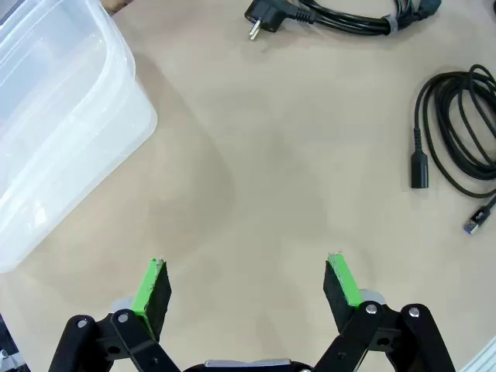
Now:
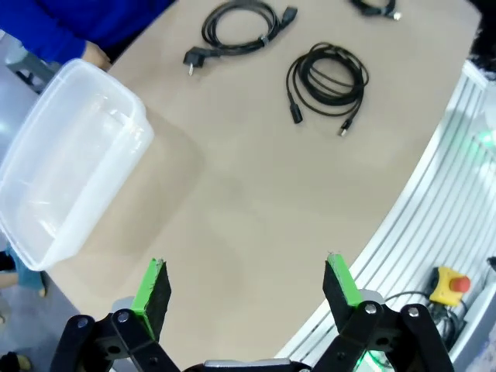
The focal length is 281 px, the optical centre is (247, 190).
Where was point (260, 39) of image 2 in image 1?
[385, 19]
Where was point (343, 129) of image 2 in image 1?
[475, 224]
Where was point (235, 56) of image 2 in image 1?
[338, 32]
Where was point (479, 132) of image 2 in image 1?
out of view
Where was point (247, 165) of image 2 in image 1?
[307, 238]
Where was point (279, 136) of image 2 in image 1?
[378, 202]
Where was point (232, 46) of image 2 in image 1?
[336, 13]
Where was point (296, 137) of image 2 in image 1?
[404, 212]
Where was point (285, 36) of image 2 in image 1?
[420, 32]
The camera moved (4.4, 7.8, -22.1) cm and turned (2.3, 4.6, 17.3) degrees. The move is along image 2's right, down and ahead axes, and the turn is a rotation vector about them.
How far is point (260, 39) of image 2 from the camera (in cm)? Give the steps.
In image 1: (385, 19)
Lens distortion: too large to triangulate
Depth ≈ 46.9 cm
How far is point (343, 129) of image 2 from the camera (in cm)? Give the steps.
In image 1: (475, 224)
Lens distortion: too large to triangulate
Depth ≈ 44.8 cm
